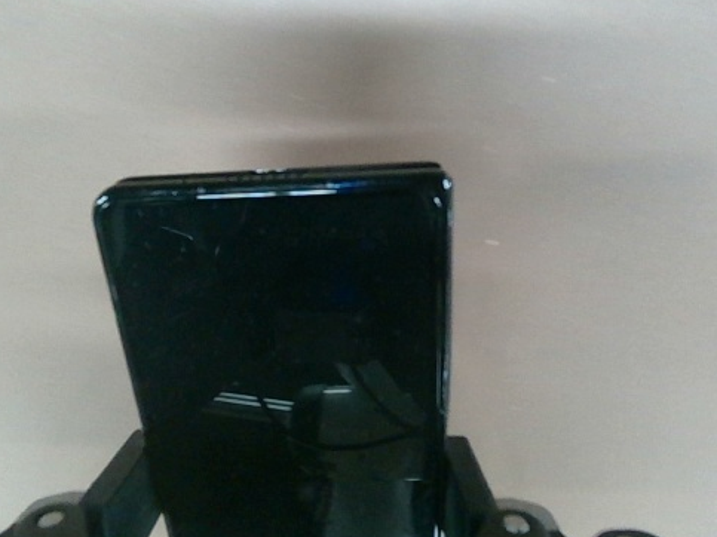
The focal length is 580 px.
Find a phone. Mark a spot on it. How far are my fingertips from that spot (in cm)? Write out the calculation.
Where the fingertips would meet: at (305, 456), depth ≈ 16.4 cm
Phone: at (282, 295), depth ≈ 11.8 cm
Forward = object depth - fingertip depth = 11.8 - 16.4 = -4.6 cm
Right of the fingertips ≈ -0.2 cm
Down from the fingertips ≈ -5.0 cm
Straight-line distance = √(forward² + right² + down²) = √((-4.6)² + (-0.2)² + (-5.0)²) = 6.8 cm
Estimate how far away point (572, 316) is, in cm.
23.9
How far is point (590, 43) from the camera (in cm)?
19.6
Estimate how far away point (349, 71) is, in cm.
20.3
